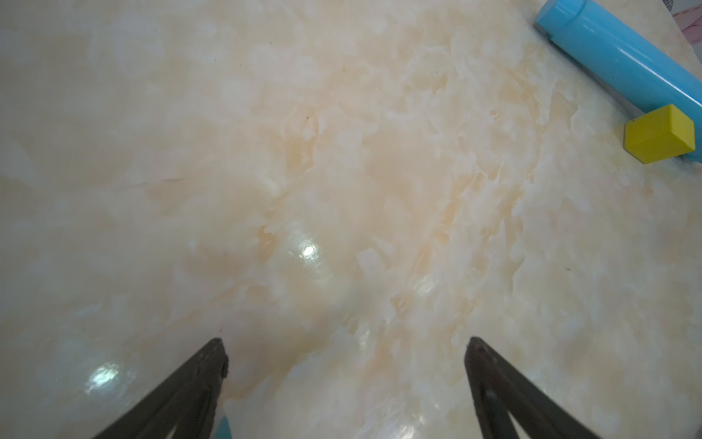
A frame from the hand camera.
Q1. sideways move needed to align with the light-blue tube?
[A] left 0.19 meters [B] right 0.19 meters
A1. [B]

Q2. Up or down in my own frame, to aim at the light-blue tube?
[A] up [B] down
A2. [A]

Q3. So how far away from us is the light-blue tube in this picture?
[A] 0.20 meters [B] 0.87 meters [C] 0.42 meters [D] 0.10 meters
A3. [A]

